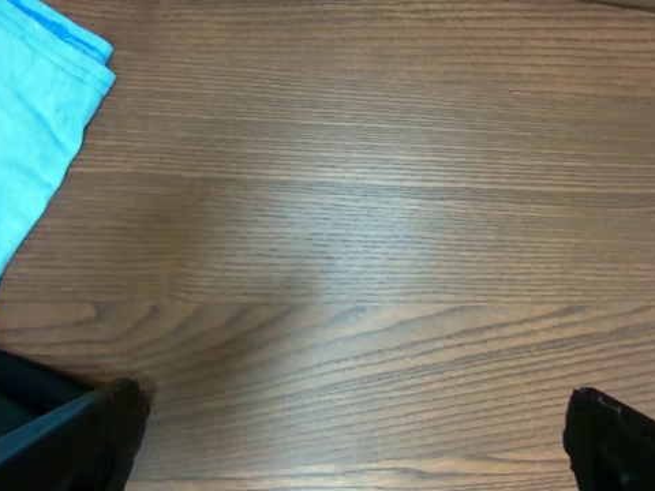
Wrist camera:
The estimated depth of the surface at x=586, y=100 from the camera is 36 cm.
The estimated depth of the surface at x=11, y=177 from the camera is 30 cm.
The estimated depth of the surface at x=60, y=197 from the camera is 31 cm.
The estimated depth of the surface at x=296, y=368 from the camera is 33 cm.
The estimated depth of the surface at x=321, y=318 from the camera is 33 cm.
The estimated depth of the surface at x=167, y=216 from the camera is 31 cm.
